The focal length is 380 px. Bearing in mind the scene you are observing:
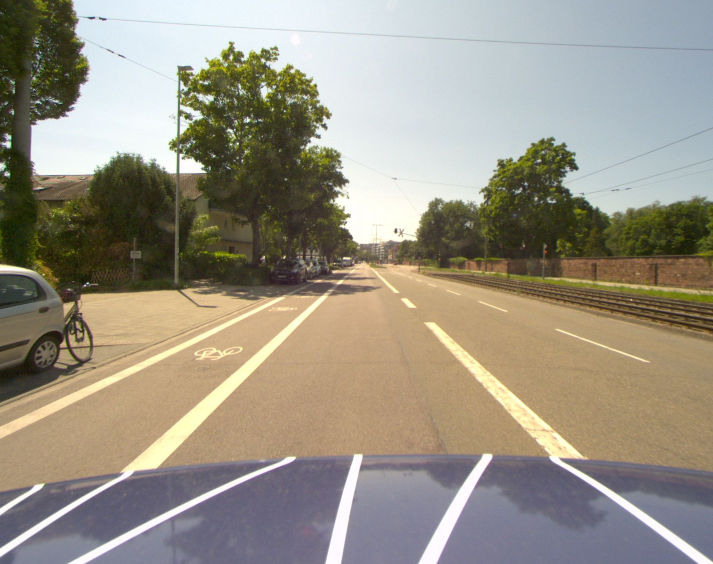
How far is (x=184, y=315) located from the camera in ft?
37.9

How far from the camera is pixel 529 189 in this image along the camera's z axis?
144ft

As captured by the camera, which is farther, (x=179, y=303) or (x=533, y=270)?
(x=533, y=270)

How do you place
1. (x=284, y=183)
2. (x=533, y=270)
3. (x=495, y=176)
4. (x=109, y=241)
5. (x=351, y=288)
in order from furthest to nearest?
(x=495, y=176) → (x=533, y=270) → (x=284, y=183) → (x=351, y=288) → (x=109, y=241)

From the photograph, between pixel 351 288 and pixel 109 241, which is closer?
pixel 109 241

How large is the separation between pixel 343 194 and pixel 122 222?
23.1 metres

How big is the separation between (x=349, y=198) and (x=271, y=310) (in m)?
27.4

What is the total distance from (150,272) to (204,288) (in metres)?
2.61

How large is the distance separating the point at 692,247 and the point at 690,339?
91743 mm

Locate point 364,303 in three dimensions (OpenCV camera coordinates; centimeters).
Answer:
(27, 78, 1442)

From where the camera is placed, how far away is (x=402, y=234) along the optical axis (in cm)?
5556

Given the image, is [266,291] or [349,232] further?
[349,232]

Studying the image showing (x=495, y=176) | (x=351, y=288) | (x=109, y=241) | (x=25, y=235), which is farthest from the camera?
(x=495, y=176)

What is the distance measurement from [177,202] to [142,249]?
10.6 feet

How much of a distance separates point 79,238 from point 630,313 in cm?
2448

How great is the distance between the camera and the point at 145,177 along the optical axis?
18572 mm

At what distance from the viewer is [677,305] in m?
17.3

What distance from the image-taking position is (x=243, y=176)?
21.2 meters

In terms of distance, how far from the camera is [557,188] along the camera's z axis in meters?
46.4

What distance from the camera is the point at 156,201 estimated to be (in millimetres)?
18788

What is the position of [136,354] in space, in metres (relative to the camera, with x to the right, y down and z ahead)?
(-4.11, 1.32, 7.20)

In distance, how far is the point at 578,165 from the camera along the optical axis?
44553 millimetres

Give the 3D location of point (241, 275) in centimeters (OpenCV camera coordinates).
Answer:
(-662, -39, 2184)
